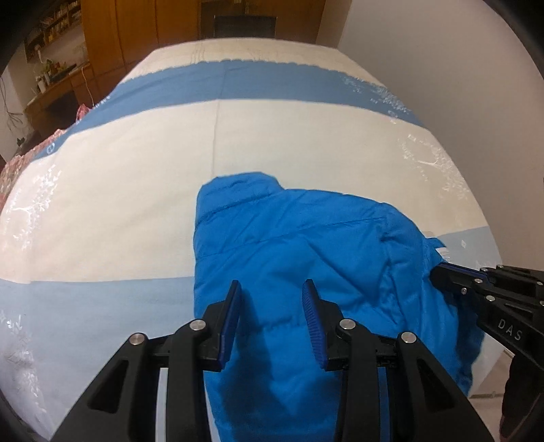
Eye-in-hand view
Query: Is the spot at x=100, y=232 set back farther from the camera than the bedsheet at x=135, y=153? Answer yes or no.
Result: no
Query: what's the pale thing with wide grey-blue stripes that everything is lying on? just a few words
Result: a striped bedsheet or cloth
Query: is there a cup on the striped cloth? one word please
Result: no
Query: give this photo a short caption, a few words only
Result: robot gripper over blue fabric on a striped sheet
